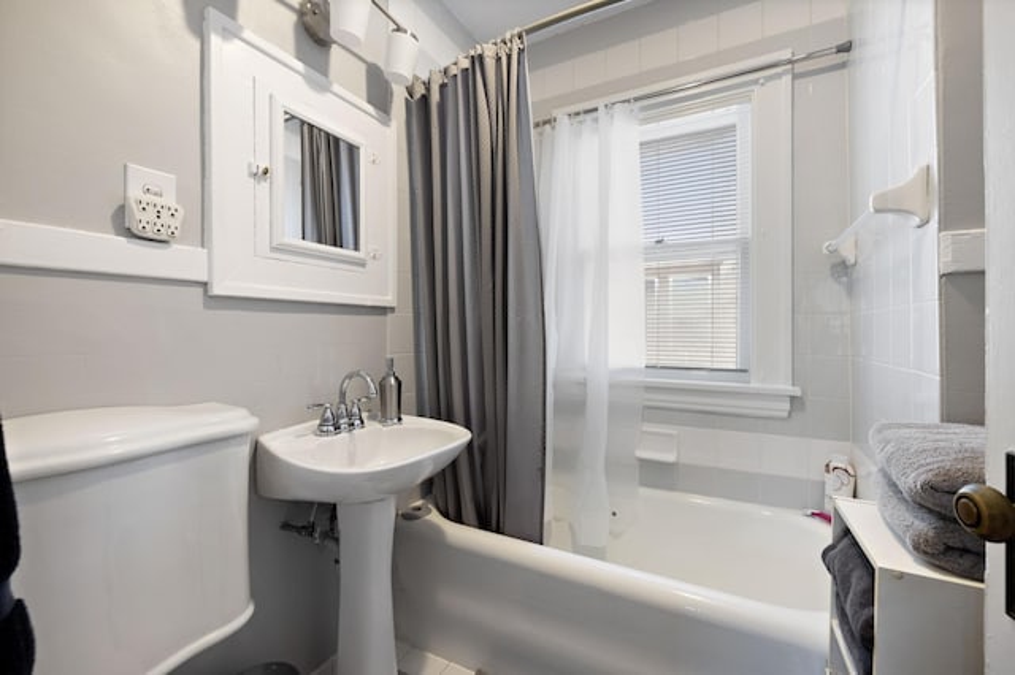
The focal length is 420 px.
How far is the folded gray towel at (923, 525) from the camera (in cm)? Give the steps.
Opposite edges: (877, 500), (984, 572)
Actual size ≈ 14.4 cm
Size in the image = √((984 - 877)² + (572 - 500)²) = 129 px
Depth = focal length × actual size / size in the image = 420 × 14.4 / 129 = 46.9 cm
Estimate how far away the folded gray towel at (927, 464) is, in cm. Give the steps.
Opposite edges: (869, 445), (985, 445)
Actual size ≈ 14.1 cm
Size in the image = 985 - 869 = 116 px
Depth = focal length × actual size / size in the image = 420 × 14.1 / 116 = 51.1 cm
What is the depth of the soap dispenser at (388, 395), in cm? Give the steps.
Opposite edges: (390, 356), (389, 424)
Actual size ≈ 21.7 cm
Size in the image = √((390 - 389)² + (424 - 356)²) = 68 px
Depth = focal length × actual size / size in the image = 420 × 21.7 / 68 = 134.0 cm
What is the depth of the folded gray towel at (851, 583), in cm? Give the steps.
Opposite edges: (829, 544), (870, 652)
Actual size ≈ 16.3 cm
Size in the image = √((870 - 829)² + (652 - 544)²) = 116 px
Depth = focal length × actual size / size in the image = 420 × 16.3 / 116 = 59.0 cm
